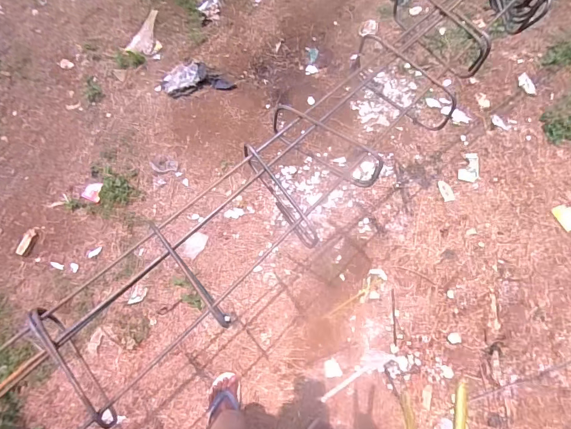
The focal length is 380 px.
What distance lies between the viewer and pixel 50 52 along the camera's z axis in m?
1.644

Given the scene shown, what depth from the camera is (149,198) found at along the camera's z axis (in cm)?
142.6

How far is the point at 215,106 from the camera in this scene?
151.7 cm

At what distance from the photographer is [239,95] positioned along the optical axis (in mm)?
1535

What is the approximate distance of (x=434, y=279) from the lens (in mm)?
1341

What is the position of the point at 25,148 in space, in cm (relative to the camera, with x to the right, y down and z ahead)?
(-105.4, -26.8, 147.7)

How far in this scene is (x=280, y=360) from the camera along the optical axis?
1.262 meters

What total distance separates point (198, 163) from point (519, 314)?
1.257 meters

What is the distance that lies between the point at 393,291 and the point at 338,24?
3.784ft

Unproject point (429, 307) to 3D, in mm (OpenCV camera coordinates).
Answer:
(498, 322, 1326)

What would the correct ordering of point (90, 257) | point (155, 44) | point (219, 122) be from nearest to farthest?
point (90, 257)
point (219, 122)
point (155, 44)

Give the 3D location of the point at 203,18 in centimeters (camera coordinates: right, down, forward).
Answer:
(-37.8, -89.3, 170.4)

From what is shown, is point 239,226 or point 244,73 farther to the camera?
point 244,73

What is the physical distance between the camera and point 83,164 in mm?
1465

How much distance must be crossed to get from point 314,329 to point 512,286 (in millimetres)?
692

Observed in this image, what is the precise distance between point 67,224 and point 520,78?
6.410 ft

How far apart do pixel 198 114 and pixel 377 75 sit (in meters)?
0.747

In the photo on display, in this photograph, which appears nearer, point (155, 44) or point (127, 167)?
point (127, 167)

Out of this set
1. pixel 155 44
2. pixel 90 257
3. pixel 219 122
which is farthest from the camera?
pixel 155 44

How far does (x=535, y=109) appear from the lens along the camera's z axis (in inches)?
62.92

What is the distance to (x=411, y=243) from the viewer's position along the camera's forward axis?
1.364 metres

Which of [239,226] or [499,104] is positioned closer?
[239,226]

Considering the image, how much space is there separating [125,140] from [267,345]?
971 millimetres
